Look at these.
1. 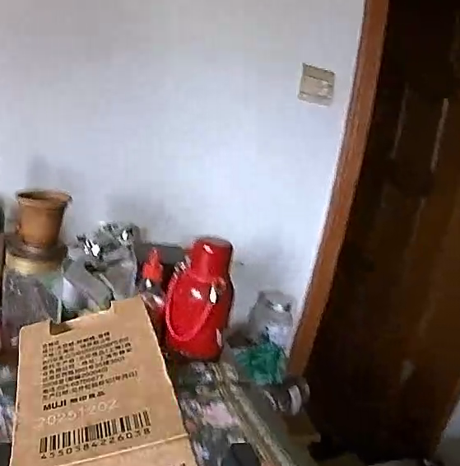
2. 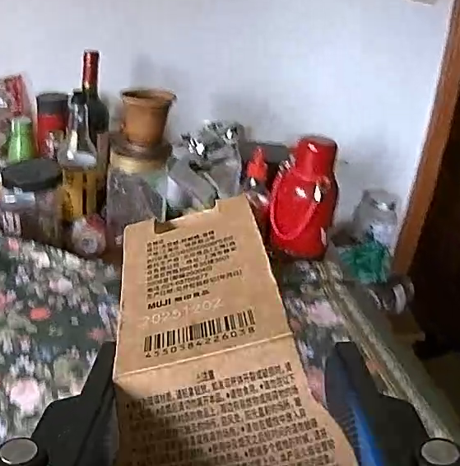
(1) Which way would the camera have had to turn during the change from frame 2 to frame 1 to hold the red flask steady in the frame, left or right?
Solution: left
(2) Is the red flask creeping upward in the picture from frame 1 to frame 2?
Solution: yes
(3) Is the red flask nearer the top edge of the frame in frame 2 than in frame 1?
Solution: yes
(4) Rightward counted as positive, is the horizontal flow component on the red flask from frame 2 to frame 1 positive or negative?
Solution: negative
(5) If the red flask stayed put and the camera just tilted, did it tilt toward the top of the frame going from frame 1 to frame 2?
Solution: no
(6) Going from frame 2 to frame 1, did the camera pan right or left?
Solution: right
